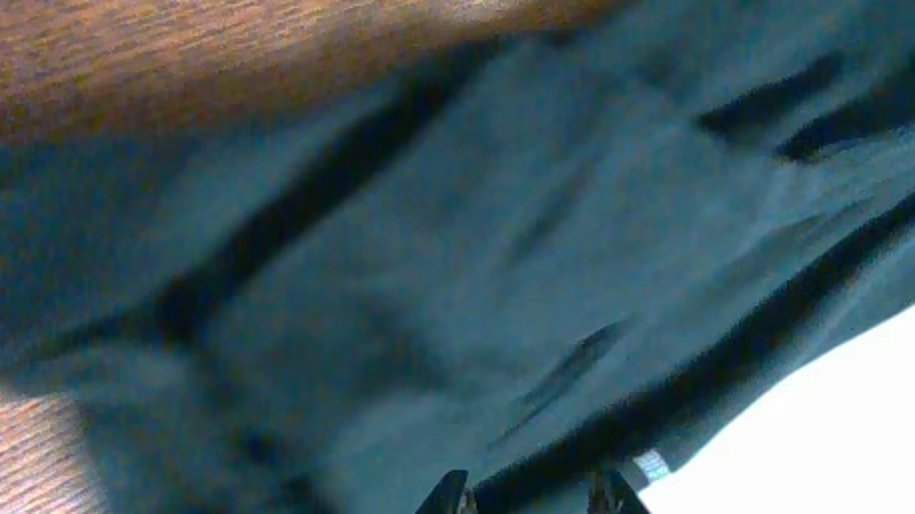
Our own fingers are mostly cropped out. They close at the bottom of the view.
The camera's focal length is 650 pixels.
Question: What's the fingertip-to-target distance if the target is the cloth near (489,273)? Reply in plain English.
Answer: Straight-line range from the fingertips to the cloth near (489,273): 0.083 meters.

